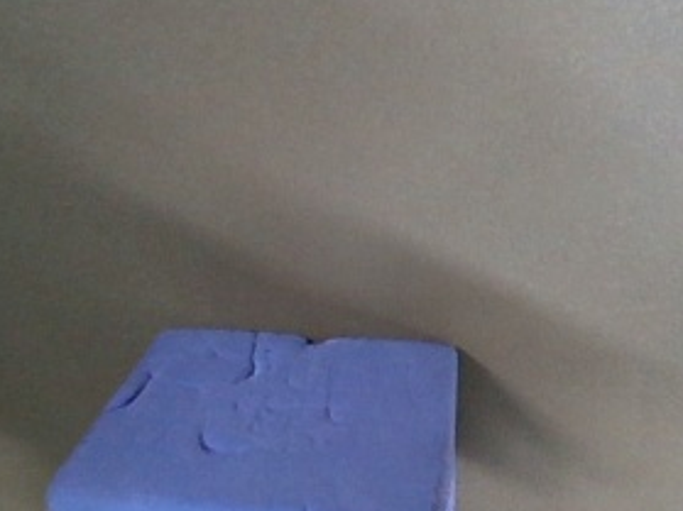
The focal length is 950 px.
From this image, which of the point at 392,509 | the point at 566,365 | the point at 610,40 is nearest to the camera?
the point at 392,509

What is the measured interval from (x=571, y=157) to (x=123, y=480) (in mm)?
94

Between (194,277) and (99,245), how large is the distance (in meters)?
0.020

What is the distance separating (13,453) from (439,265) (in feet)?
0.341

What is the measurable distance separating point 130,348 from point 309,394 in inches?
1.96

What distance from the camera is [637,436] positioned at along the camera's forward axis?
0.191 metres

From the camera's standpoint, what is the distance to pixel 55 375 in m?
0.205

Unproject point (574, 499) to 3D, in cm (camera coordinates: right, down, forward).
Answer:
(4.9, 5.2, 19.8)

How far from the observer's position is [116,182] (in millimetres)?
187

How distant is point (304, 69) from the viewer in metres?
0.173

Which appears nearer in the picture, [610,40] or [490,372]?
[610,40]

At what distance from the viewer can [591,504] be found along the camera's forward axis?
0.650 feet

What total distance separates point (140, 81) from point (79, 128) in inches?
0.62

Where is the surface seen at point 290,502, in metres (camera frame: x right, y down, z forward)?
(-0.007, 0.036, 0.139)

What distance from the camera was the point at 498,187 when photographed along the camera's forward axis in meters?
0.175

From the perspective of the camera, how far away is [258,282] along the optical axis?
19.0 centimetres

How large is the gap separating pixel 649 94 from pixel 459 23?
0.036 m

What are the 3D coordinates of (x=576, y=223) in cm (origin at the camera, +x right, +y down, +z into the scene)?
(4.4, -0.6, 17.6)

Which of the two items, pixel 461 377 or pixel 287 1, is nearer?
pixel 287 1

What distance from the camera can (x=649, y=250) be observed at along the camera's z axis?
17.5cm

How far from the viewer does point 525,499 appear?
0.657 ft

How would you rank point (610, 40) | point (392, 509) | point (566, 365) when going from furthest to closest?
point (566, 365)
point (610, 40)
point (392, 509)

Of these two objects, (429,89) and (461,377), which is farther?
(461,377)
